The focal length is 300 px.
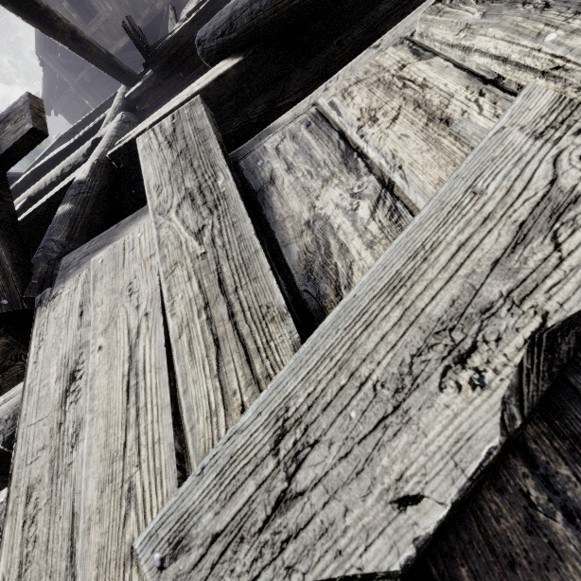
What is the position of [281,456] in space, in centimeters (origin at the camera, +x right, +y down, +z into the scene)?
(-2, 43, 78)

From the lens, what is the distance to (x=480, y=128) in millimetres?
1038

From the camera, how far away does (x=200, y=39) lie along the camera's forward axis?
3.58 m

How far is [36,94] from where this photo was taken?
4236 centimetres

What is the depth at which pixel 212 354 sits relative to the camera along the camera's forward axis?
3.39 ft

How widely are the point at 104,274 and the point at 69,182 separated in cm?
285

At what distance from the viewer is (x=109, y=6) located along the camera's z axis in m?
12.5

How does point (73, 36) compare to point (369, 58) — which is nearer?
point (369, 58)

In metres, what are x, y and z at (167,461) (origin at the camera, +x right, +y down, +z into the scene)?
(-0.40, 0.55, 0.98)

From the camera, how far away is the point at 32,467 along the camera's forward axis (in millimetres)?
1290

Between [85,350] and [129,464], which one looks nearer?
[129,464]

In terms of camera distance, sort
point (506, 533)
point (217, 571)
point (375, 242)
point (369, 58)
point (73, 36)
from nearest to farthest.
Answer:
1. point (506, 533)
2. point (217, 571)
3. point (375, 242)
4. point (369, 58)
5. point (73, 36)

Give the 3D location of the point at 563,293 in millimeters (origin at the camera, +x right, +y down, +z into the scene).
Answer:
(580, 7, 645)

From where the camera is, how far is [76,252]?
2.00 m

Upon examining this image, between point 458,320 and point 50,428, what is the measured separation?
5.52 ft

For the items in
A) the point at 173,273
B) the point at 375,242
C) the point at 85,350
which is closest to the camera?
the point at 375,242

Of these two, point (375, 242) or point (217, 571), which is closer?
point (217, 571)

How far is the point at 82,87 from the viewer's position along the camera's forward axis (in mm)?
15790

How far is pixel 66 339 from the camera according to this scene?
1.56m

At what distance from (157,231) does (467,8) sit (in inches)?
62.1

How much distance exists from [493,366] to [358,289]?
378 mm

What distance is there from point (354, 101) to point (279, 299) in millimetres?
1020

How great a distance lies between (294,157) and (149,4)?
676 inches
